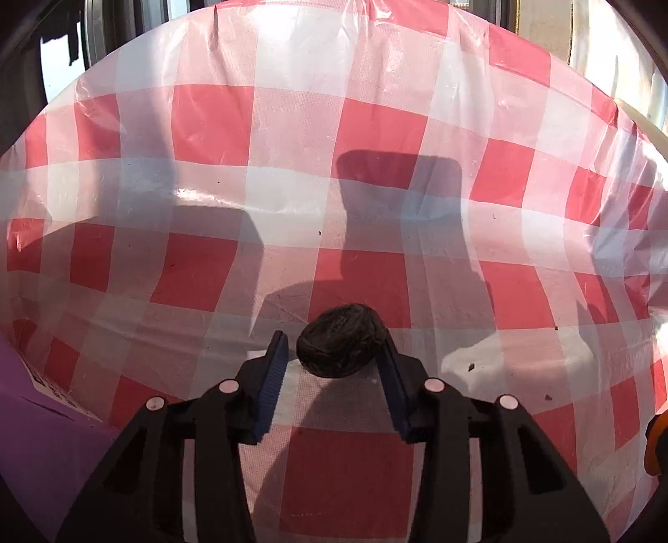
**is the point at (x=122, y=215) closer than 7cm to the camera
1) Yes
2) No**
2

**is the point at (x=459, y=228) closer than 30cm to the camera
1) No
2) Yes**
2

**is the point at (x=459, y=373) closer than 20cm to the camera
1) No
2) Yes**
2

